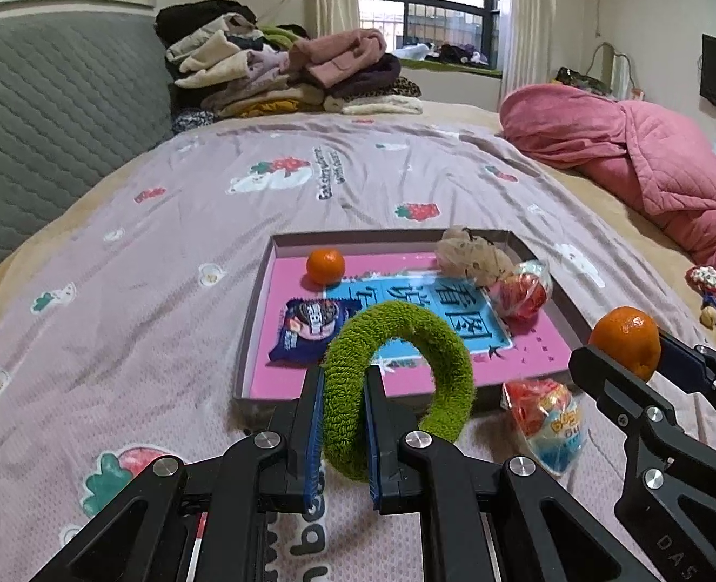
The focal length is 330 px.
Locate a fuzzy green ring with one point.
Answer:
(406, 346)

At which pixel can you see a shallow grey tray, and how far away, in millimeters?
(258, 319), 282 millimeters

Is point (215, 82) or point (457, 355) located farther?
point (215, 82)

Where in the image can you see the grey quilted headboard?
(1, 124)

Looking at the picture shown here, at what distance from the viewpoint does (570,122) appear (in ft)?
2.172

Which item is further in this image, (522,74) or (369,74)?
(522,74)

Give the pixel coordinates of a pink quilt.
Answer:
[666, 173]

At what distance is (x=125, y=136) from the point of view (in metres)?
0.760

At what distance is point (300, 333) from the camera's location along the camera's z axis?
25.4 centimetres

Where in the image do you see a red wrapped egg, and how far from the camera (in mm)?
(522, 292), 269 mm

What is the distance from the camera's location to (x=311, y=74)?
1.023 m

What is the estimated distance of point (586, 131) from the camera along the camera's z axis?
2.121 feet

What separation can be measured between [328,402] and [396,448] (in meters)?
0.036

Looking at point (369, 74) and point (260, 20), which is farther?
point (260, 20)

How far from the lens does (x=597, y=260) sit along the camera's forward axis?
15.50 inches

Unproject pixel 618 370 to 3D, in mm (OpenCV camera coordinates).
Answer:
(97, 30, 94)

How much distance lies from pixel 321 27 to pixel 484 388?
2.608m

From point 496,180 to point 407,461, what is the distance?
0.611 m

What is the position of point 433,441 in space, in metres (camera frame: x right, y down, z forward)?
(0.019, 0.038, 0.077)

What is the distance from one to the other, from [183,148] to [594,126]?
3.548 ft

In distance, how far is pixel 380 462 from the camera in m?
0.073

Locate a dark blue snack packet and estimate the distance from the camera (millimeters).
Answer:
(306, 329), 256 millimeters

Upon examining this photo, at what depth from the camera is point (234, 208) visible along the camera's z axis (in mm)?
465
